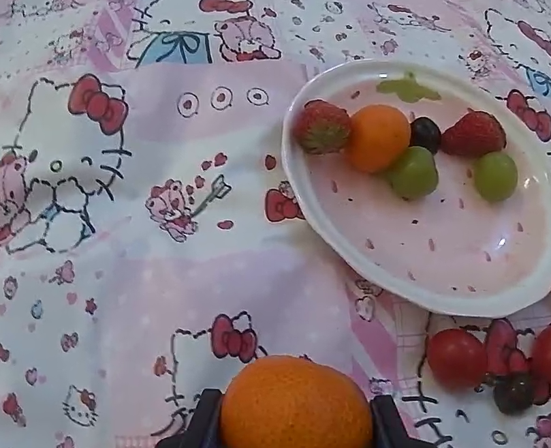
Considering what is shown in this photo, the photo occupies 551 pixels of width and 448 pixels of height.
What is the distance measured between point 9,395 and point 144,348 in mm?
71

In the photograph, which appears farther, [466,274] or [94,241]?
[466,274]

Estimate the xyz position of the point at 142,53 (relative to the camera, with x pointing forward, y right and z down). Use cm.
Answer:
(26.9, -9.3, -12.3)

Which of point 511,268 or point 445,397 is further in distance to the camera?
point 511,268

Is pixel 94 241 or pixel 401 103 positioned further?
pixel 401 103

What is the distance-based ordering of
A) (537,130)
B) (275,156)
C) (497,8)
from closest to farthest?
(275,156), (537,130), (497,8)

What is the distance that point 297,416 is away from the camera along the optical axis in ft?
0.291

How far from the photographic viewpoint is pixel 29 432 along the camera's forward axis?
0.491 feet

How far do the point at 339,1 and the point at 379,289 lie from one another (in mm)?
284

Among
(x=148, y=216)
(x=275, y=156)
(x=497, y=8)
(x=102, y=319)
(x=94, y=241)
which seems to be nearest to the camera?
(x=102, y=319)

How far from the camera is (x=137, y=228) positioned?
21.6cm

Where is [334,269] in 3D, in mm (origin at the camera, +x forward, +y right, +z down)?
(213, 30, 23)

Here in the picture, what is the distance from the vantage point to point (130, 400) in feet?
0.549

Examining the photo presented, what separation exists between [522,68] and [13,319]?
0.438 m

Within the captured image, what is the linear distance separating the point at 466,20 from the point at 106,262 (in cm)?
39.5

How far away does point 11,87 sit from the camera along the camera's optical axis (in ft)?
0.779

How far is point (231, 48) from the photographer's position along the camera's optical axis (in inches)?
11.01

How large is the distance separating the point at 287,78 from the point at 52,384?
0.762ft

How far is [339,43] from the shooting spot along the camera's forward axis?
1.033ft

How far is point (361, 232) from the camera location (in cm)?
23.9

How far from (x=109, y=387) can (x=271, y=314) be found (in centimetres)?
8.4

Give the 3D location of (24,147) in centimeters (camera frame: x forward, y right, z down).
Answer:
(22.6, -15.5, -5.4)

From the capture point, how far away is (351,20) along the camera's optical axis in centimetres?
33.6
